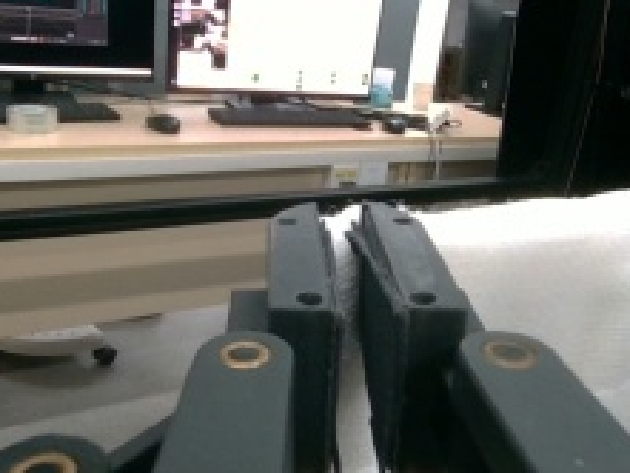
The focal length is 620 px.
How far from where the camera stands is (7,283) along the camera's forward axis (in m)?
1.21

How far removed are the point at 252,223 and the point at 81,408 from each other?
652mm

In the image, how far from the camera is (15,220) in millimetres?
860

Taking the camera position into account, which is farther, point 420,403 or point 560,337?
point 560,337

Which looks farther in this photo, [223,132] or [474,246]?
[223,132]

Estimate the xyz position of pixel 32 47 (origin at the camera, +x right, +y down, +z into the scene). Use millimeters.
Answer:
(-666, -447, 1398)

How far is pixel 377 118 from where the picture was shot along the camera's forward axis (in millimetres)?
1767

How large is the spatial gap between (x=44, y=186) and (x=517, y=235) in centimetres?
116.8

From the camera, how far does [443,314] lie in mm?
76

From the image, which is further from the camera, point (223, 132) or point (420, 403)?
point (223, 132)

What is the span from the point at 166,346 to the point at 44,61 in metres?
0.90

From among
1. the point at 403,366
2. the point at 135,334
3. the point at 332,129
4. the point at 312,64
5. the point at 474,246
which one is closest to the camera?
the point at 403,366

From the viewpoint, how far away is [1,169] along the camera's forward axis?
107.0 centimetres

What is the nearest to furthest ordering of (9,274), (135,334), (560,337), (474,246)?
(474,246) < (560,337) < (9,274) < (135,334)

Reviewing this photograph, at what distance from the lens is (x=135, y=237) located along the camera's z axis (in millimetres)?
1328

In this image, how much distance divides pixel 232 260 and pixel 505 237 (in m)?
1.39

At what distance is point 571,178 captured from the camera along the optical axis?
144.3cm

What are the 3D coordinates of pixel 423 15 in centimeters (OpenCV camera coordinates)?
(87.4, -179.9, 503.8)

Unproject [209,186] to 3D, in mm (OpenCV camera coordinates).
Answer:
(-231, -109, 1333)

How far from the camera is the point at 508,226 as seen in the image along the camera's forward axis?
11.8 cm

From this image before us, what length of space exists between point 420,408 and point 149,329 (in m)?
1.97

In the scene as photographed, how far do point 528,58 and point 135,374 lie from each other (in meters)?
1.29

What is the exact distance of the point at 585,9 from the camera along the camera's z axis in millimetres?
1326
